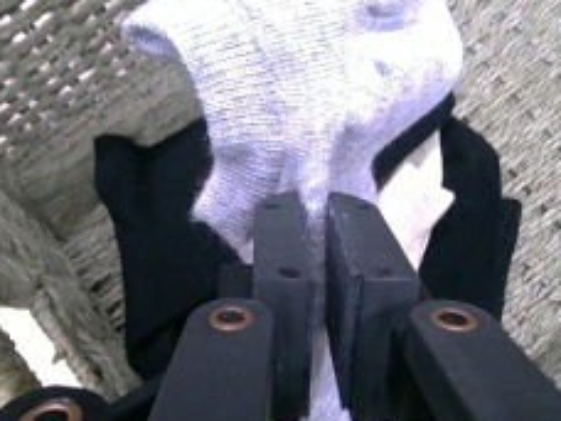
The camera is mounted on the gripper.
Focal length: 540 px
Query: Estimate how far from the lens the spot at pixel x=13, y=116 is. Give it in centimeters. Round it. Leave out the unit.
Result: 23
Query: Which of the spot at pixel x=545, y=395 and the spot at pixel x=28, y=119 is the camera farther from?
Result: spot at pixel x=28, y=119
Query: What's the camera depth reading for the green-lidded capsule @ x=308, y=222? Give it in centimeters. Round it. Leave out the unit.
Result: Can't see any green-lidded capsule.
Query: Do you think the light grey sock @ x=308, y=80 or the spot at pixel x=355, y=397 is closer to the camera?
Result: spot at pixel x=355, y=397
